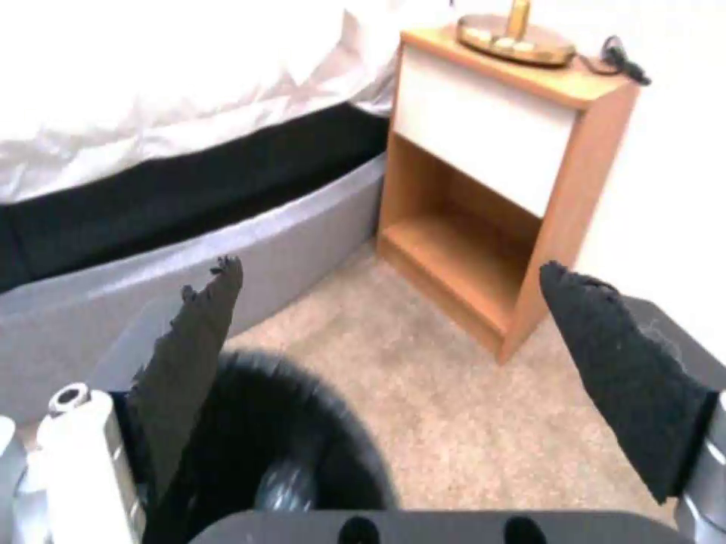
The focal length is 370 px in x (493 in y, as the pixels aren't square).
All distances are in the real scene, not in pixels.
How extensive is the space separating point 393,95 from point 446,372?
1.536 ft

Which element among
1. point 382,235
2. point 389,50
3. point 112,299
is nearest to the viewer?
point 112,299

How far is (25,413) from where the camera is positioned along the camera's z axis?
581 millimetres

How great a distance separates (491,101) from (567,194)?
189 millimetres

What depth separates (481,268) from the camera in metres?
0.916

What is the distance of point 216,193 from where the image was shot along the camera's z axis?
0.653 metres

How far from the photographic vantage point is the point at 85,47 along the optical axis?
43.9 cm

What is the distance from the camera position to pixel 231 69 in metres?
0.568

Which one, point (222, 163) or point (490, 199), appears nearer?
point (222, 163)

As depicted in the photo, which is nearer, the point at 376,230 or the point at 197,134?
the point at 197,134

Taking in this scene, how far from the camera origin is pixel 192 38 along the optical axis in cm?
51.8

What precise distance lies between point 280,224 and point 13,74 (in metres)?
0.407

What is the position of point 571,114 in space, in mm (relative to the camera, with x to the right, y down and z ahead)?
(327, -189, 575)

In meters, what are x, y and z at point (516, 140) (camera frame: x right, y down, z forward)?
(0.268, -0.176, 0.645)

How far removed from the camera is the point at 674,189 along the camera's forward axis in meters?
0.767

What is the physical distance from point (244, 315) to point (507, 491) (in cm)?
55.1

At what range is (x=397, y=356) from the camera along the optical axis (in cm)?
78.7

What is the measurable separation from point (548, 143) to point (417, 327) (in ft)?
1.304

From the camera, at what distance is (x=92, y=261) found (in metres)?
0.567

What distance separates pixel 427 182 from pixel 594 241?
431mm

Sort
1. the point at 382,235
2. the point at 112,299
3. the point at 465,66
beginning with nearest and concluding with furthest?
the point at 112,299 → the point at 465,66 → the point at 382,235

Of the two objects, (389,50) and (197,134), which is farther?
(389,50)

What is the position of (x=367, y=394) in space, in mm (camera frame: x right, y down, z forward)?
(7, 176, 715)
